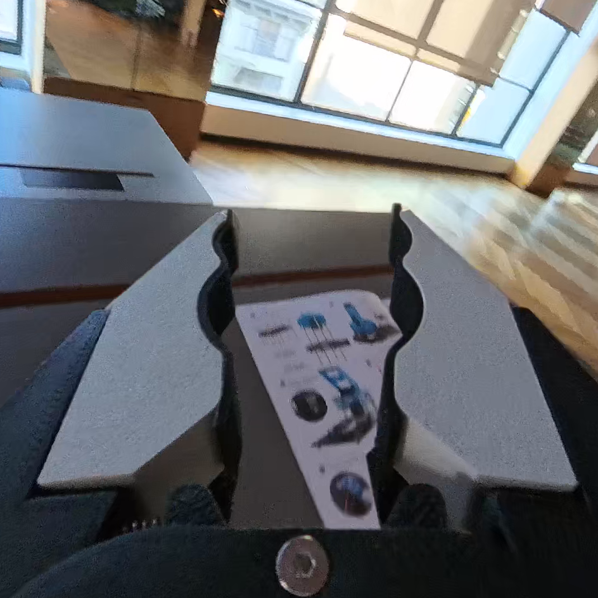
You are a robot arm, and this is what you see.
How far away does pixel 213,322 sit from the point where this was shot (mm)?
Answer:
104 mm
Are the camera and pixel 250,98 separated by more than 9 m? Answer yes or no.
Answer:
No
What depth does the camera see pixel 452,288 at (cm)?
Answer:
9.6 cm
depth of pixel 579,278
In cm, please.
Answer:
403.4 cm
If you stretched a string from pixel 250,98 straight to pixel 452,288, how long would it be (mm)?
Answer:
4142 mm
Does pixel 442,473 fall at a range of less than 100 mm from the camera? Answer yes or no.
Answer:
Yes
